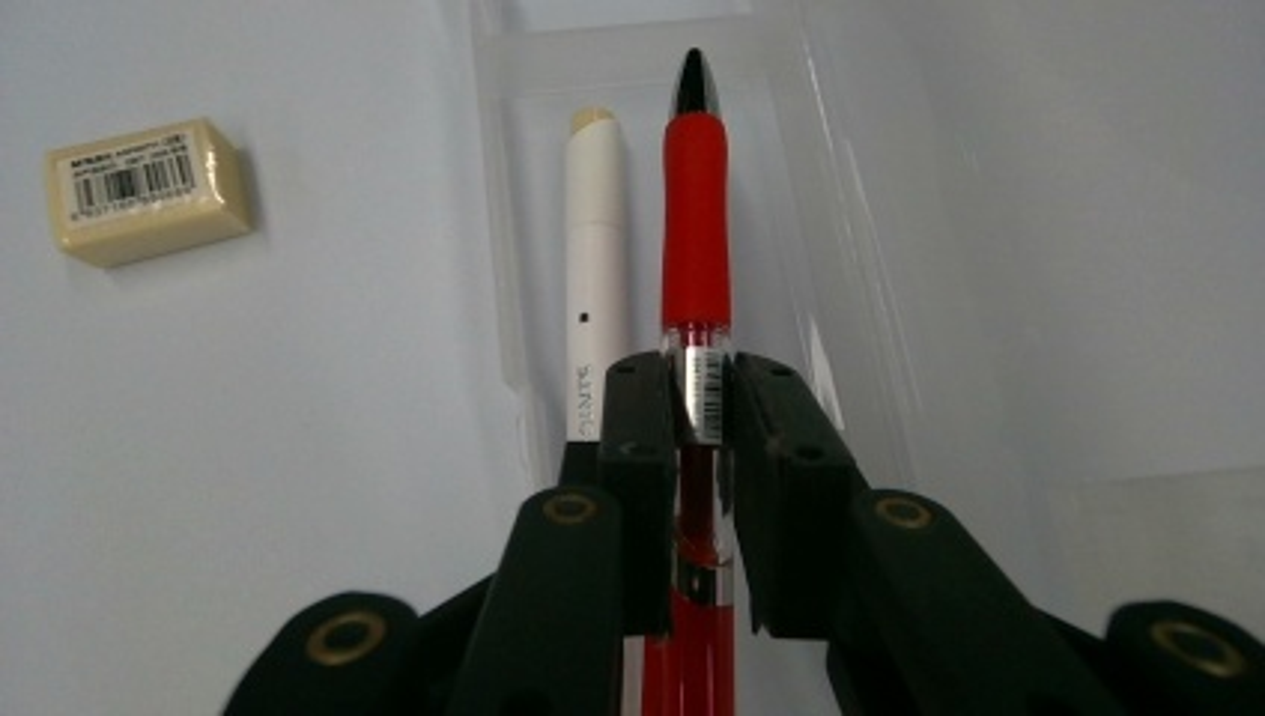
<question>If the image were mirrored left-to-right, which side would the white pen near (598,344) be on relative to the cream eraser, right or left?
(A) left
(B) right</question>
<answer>(A) left</answer>
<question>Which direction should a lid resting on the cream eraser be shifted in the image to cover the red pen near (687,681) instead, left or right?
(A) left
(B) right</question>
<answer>(B) right</answer>
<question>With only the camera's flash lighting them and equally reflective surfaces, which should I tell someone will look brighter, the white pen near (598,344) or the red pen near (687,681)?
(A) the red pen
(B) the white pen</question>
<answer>(A) the red pen</answer>
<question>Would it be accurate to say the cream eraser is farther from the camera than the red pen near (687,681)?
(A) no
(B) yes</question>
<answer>(B) yes</answer>
